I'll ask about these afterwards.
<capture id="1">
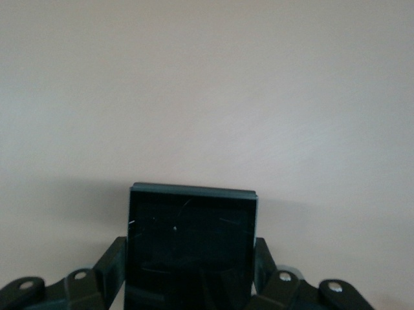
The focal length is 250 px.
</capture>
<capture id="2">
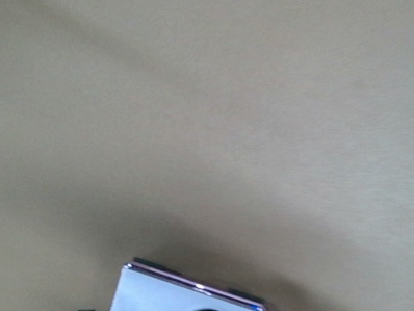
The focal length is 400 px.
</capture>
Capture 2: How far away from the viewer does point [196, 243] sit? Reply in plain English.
Relative to the camera, point [196, 243] sits at a depth of 21.2 cm.
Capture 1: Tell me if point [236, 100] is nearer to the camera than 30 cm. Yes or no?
yes
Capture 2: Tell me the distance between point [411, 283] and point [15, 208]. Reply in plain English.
The vector from point [411, 283] to point [15, 208] has a length of 21.7 cm.
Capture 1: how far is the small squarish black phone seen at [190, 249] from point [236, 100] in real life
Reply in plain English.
The distance from point [236, 100] to the small squarish black phone seen at [190, 249] is 13.1 cm.
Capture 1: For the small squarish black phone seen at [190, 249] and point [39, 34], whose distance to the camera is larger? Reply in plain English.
Checking the small squarish black phone seen at [190, 249] against point [39, 34], the farther from the camera turns out to be point [39, 34].
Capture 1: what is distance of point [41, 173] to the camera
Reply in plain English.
Seen from the camera, point [41, 173] lies at a depth of 21.8 cm.
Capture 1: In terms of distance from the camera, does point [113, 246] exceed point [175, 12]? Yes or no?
no
